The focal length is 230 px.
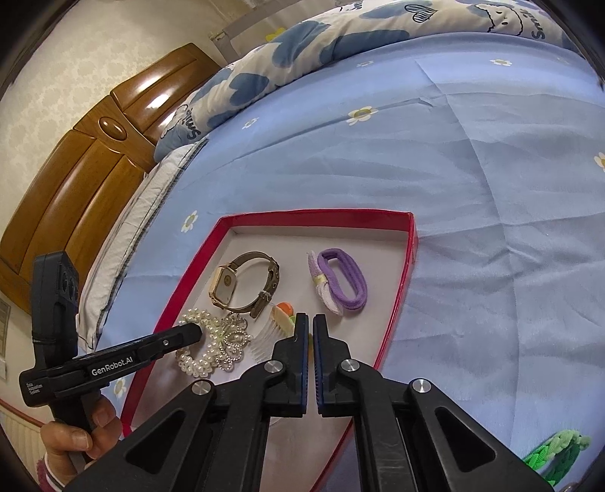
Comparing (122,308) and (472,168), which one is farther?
(122,308)

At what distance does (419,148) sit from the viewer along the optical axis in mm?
182

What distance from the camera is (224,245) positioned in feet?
0.83

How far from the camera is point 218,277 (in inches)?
7.64

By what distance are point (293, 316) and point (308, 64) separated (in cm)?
71.3

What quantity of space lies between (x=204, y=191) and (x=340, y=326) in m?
0.38

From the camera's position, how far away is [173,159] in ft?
1.98

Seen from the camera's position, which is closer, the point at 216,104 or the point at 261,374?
the point at 261,374

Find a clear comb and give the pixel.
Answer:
(264, 338)

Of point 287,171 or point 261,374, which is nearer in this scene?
point 261,374

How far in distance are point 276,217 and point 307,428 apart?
0.17 m

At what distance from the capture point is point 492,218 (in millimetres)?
119

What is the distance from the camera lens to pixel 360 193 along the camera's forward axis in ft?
0.63

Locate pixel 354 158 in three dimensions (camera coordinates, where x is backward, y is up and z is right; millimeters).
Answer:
(-221, 105, 48)

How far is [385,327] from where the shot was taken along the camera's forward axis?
12.6 cm

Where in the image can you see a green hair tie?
(559, 450)

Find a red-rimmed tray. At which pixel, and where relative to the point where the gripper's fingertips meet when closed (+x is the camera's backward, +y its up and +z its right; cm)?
(313,216), offset (-5.1, 7.0, 0.3)

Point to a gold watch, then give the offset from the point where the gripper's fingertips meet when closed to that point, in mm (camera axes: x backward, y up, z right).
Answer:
[224,285], offset (-69, 14, -75)

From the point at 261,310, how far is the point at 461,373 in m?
0.15

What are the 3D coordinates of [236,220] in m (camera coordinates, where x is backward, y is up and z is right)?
(-0.243, 0.043, -0.078)

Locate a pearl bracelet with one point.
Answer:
(197, 359)

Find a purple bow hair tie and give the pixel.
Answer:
(344,280)

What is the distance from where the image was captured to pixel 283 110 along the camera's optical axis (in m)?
0.43
